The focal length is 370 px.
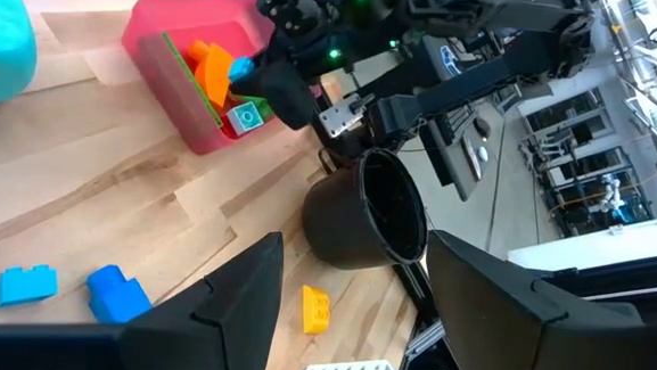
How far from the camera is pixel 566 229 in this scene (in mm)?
5264

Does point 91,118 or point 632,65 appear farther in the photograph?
point 632,65

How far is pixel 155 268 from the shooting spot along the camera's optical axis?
1.209 ft

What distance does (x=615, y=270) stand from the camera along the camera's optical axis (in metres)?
0.56

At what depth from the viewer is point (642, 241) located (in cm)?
370.0

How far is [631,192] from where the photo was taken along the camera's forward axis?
4823 mm

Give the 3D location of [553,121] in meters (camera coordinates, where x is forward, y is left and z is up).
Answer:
(5.278, -3.240, 0.918)

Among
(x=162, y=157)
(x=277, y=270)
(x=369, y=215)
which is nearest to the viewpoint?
(x=277, y=270)

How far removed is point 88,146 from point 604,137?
20.150 ft

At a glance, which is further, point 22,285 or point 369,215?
point 369,215

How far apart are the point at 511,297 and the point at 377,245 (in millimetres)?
412

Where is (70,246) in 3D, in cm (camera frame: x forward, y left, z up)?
(31.8, 22.6, -5.4)

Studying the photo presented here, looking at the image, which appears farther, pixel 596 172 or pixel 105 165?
pixel 596 172

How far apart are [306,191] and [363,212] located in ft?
0.51

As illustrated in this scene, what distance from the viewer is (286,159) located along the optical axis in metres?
0.58

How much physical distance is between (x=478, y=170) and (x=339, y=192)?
0.86 meters

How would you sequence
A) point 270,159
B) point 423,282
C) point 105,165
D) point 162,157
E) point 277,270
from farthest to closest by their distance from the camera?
1. point 423,282
2. point 270,159
3. point 162,157
4. point 105,165
5. point 277,270

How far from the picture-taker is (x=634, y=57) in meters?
4.76

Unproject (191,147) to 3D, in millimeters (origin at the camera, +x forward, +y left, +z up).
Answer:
(445, 166, 46)

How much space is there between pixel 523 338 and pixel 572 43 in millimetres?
518

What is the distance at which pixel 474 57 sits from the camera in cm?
109.3

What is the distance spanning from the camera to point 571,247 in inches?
160.55

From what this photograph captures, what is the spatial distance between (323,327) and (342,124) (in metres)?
0.38
